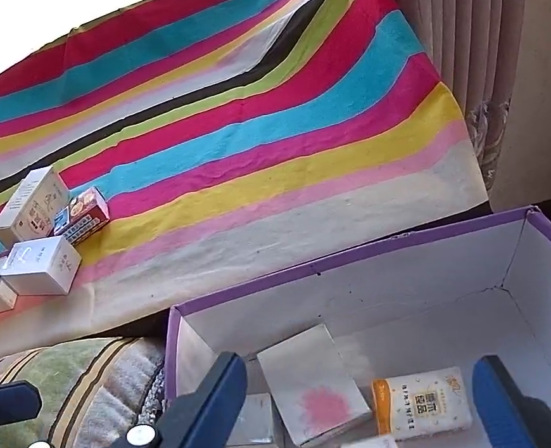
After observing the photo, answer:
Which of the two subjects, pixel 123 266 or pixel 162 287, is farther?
pixel 123 266

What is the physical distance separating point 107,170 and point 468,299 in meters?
0.44

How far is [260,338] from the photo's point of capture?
12.73 inches

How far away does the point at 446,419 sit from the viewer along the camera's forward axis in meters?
0.25

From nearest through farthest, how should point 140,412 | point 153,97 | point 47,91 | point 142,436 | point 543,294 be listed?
point 142,436, point 140,412, point 543,294, point 153,97, point 47,91

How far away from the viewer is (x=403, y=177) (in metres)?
0.32

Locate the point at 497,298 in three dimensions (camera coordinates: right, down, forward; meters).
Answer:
(0.211, 0.071, 0.325)

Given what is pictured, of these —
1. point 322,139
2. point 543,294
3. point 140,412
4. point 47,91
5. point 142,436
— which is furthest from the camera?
point 47,91

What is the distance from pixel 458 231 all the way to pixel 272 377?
188 mm

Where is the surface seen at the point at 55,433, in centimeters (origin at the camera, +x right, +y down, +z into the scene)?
(-13.0, 10.8, 16.9)

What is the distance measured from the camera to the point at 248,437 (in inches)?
10.71

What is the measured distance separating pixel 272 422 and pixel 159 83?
562 mm

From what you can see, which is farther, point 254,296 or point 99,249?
point 99,249

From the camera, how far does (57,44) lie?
640mm

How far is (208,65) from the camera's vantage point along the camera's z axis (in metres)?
0.62

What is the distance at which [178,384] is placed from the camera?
0.822ft

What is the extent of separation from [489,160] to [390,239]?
594 mm

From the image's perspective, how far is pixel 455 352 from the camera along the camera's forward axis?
30.4 cm

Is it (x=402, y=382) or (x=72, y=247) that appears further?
(x=72, y=247)

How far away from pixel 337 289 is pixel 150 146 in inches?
12.09

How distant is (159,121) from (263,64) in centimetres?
16.8

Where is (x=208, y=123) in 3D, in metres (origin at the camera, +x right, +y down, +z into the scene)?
(-0.087, -0.123, 0.471)

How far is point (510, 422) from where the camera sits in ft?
0.23
